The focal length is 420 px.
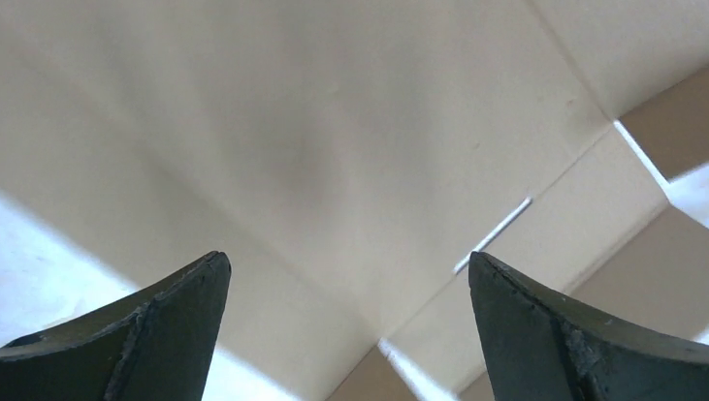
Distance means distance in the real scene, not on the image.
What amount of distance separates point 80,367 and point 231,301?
17.1 cm

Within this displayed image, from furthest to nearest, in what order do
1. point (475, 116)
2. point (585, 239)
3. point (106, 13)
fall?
1. point (585, 239)
2. point (475, 116)
3. point (106, 13)

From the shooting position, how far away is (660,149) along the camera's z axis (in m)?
0.232

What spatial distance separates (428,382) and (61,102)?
25.9cm

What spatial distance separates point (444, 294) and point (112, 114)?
204 mm

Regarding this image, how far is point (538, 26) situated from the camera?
218mm

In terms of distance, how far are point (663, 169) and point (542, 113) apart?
7.2 centimetres

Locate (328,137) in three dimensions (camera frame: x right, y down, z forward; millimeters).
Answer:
(-14, -33, 217)

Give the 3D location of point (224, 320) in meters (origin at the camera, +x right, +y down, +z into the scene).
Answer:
(-0.074, 0.068, 0.235)

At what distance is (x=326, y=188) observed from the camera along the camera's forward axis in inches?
8.83

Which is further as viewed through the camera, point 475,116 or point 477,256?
point 475,116

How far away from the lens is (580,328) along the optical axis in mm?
81

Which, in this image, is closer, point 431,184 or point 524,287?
point 524,287

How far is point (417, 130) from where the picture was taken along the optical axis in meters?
0.223

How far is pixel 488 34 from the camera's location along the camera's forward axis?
0.708 ft

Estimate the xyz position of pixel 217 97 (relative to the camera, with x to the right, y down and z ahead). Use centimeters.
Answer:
(-6.7, -5.0, 20.4)

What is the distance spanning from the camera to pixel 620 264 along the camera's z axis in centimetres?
26.6

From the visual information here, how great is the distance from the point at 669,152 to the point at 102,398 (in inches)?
10.81

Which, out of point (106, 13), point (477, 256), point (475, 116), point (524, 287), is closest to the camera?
point (524, 287)

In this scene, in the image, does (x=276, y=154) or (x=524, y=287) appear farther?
(x=276, y=154)

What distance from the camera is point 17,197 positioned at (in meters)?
0.201

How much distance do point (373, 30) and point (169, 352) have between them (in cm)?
17.0

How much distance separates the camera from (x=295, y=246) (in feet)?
0.755
